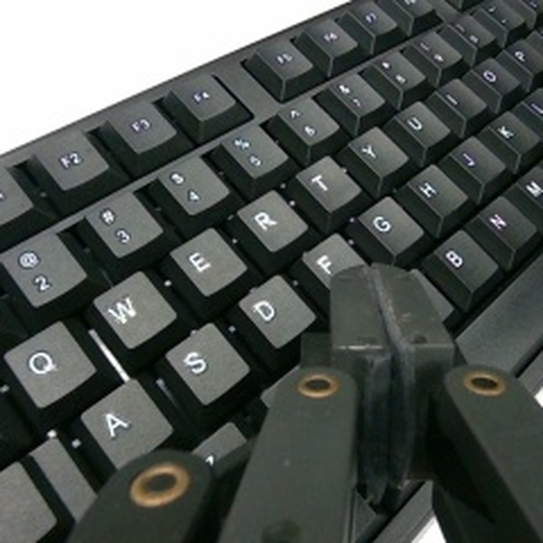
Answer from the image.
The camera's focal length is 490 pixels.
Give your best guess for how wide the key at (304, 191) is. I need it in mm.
16 mm
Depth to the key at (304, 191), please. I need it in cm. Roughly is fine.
13 cm
